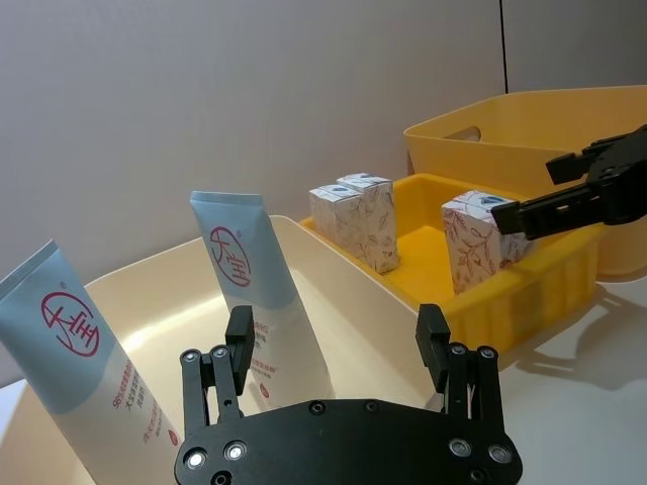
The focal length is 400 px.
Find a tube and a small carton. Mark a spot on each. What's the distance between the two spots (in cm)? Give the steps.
Tube: pixel (55, 332), depth ≈ 18.7 cm
Small carton: pixel (376, 189), depth ≈ 39.4 cm
Offset across the image ≈ 20.4 cm
Depth offset = 39.4 − 18.7 = 20.7 cm
Distance = √(offset across the image² + depth offset²) = √(20.4² + 20.7²) = 29.1 cm
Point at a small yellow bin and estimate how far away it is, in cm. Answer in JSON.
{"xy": [455, 151], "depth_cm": 42.4}
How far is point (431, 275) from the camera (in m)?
0.411
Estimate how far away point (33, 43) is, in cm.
35.4
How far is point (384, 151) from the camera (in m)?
0.525
